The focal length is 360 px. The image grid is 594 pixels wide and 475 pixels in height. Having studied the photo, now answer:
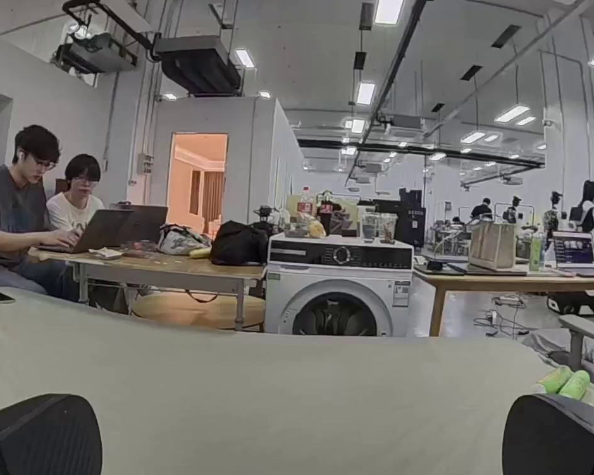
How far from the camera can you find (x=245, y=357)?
2.919 ft

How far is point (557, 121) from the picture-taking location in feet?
16.97

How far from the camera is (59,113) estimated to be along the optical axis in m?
4.63

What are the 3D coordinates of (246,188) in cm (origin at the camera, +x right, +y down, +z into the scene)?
(-89.9, -87.2, 629.5)

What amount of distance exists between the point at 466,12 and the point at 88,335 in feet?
24.85

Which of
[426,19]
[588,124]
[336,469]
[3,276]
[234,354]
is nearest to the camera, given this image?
[336,469]

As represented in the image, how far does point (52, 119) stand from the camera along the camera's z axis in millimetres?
4517

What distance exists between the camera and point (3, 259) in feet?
4.15

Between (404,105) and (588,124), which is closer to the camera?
(588,124)

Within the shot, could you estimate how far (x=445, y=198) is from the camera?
7.78 m

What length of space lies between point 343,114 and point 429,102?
2.21m

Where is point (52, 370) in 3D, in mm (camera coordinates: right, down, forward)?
(-520, 289, 621)

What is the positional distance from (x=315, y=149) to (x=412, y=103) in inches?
105.81

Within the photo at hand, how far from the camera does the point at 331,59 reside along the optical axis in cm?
777.9

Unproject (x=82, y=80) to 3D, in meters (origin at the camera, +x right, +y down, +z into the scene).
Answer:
(-3.685, -2.643, 5.068)

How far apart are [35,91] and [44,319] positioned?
500.1 cm

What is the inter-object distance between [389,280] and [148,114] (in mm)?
6065

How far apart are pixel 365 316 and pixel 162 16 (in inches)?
241.47

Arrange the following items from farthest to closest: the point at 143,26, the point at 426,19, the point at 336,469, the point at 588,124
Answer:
the point at 426,19
the point at 588,124
the point at 143,26
the point at 336,469

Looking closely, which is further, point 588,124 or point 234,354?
point 588,124

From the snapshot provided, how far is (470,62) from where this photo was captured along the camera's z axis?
7218 millimetres

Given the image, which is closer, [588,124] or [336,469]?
[336,469]

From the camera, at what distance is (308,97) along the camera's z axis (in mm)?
8024
